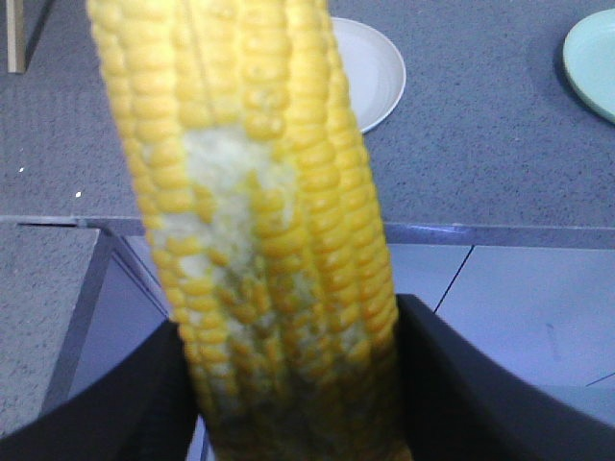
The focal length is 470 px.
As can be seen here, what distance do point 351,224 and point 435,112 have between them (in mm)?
485

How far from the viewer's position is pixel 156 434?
0.080m

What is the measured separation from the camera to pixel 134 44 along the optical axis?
0.282 feet

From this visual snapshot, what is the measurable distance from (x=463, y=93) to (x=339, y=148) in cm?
51.5

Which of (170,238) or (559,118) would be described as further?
(559,118)

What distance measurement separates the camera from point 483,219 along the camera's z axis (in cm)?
47.3

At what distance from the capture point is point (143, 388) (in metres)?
0.082

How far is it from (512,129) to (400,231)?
18.0cm

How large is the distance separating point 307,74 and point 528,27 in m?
0.636

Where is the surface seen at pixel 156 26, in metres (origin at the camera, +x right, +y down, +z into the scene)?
(-0.025, -0.033, 0.084)

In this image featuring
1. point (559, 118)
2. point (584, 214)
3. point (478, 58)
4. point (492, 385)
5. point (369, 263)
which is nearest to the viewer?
point (492, 385)

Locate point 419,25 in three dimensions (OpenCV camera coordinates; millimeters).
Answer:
(157, -246, 625)

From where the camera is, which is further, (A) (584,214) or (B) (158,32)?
(A) (584,214)

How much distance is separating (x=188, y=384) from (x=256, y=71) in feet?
0.228

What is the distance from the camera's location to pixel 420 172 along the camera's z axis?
19.83 inches

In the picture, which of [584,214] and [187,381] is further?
[584,214]

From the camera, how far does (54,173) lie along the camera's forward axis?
1.705 ft

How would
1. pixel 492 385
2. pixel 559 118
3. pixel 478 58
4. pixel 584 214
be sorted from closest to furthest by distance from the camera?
1. pixel 492 385
2. pixel 584 214
3. pixel 559 118
4. pixel 478 58

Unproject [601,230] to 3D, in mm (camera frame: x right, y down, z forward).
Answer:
(292, 16, 464)

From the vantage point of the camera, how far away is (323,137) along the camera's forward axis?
0.093 m

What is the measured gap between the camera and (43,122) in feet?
1.832

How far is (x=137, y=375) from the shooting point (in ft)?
0.289

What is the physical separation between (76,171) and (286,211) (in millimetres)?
492
